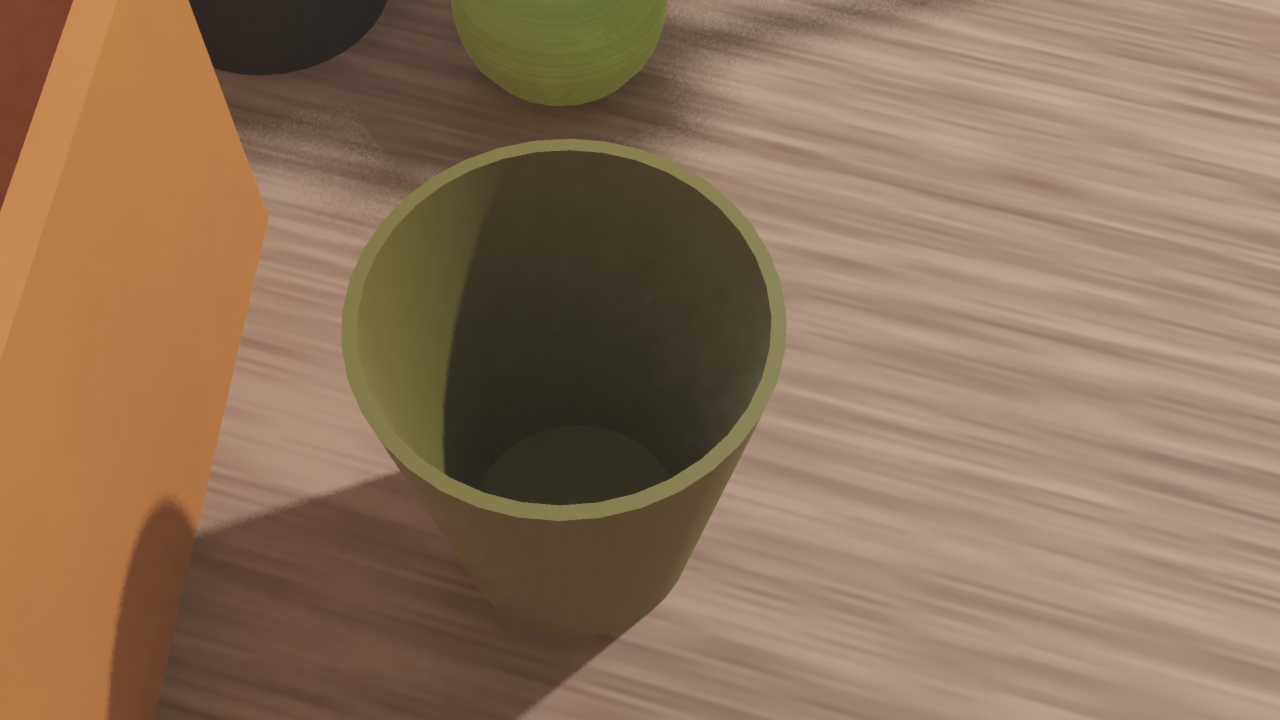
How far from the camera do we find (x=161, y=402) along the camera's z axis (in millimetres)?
327

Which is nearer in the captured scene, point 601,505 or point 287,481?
point 601,505

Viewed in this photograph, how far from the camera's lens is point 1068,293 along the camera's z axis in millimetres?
399

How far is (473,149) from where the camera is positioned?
421mm

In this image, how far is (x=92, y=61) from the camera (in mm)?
280

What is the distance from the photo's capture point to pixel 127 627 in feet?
1.029

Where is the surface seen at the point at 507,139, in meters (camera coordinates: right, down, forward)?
(-0.040, -0.067, 0.423)

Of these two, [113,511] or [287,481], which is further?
[287,481]

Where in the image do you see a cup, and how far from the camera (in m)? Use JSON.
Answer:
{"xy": [566, 369], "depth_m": 0.350}

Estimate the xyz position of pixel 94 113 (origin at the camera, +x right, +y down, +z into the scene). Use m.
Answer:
(-0.110, -0.050, 0.280)

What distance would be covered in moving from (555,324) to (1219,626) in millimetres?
184

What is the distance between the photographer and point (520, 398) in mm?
354

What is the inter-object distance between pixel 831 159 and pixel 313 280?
0.158 m

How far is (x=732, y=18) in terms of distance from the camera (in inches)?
17.67

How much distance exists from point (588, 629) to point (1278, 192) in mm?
249

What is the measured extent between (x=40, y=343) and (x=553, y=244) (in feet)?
0.357

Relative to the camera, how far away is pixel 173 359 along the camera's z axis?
0.334 metres

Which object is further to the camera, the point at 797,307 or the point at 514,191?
the point at 797,307
